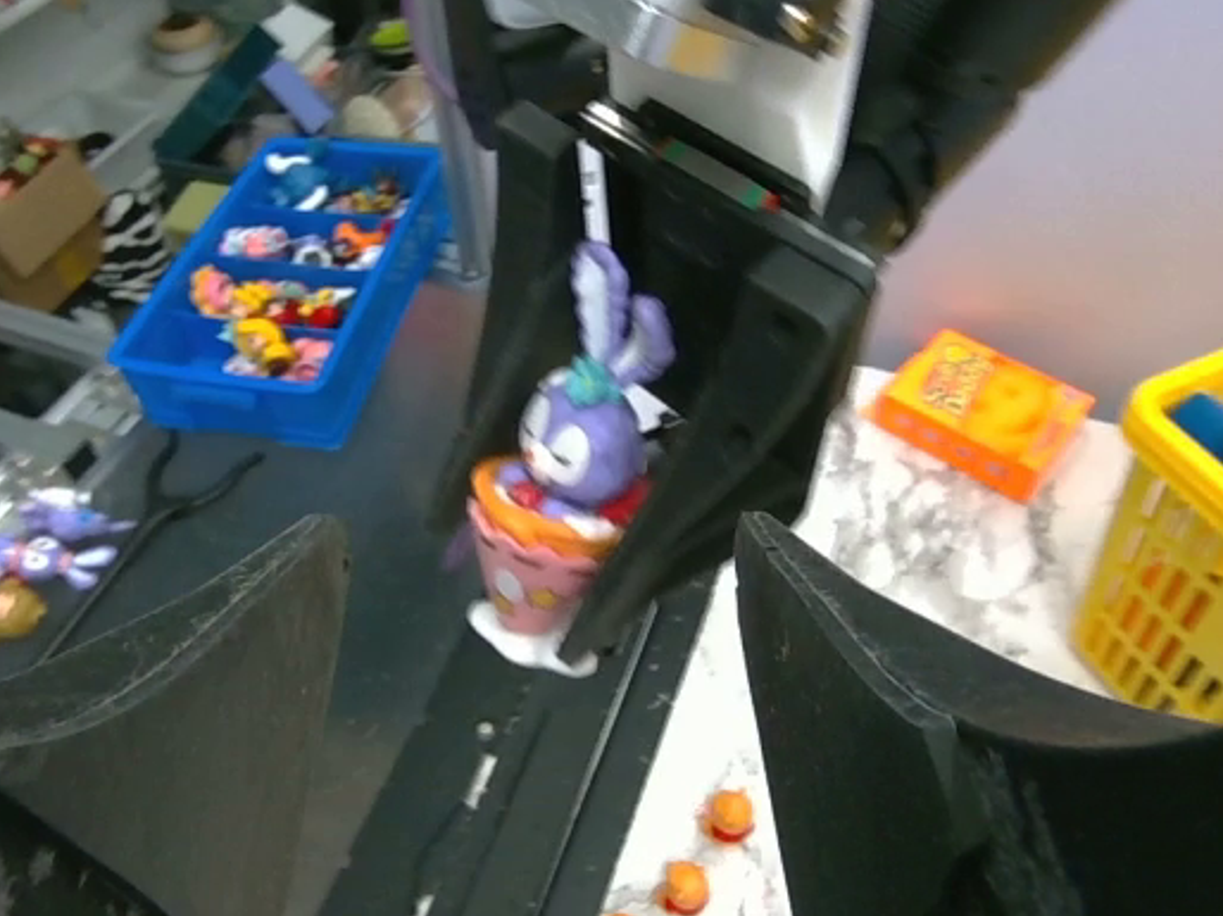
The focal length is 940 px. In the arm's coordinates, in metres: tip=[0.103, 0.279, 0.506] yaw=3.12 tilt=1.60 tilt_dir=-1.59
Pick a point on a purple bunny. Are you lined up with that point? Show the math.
Purple bunny: at (579, 429)
Spot straight below the gripper: below the image
Offset right in the image: about 0.005 m
Offset up in the image: about 0.073 m
Image right, in the arm's axes = (cos(yaw), sin(yaw)) = (cos(3.12), sin(3.12)) = (-1.000, 0.022)
Image up, in the arm's axes = (-sin(yaw), cos(yaw)) = (-0.022, -1.000)
Move = offset right * image right + offset up * image up = 0.005 * (-1.000, 0.022) + 0.073 * (-0.022, -1.000) = (-0.007, -0.073) m
Target = tip + move = (0.103, 0.279) + (-0.007, -0.073) = (0.096, 0.206) m
Distance to move = sqrt((-0.007)^2 + (-0.073)^2) = 0.073 m
Lined up (within 0.02 m)? 0.073 >= 0.02, so no
